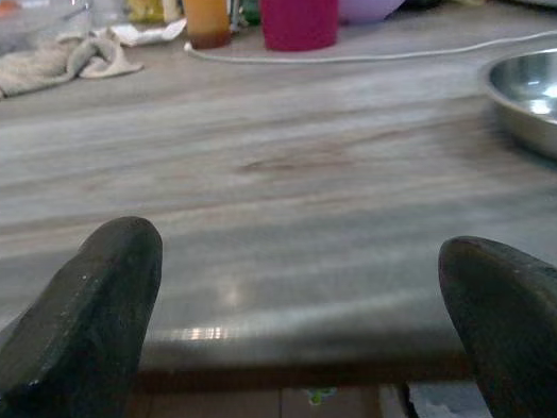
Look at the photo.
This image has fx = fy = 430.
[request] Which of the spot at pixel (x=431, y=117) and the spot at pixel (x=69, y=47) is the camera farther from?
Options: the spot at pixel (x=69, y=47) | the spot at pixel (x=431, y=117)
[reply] the spot at pixel (x=69, y=47)
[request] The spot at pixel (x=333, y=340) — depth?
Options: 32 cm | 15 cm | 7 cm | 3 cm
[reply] 15 cm
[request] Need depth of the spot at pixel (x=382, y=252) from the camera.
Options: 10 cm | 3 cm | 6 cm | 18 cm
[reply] 18 cm
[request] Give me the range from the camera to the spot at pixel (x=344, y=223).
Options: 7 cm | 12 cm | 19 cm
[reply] 19 cm
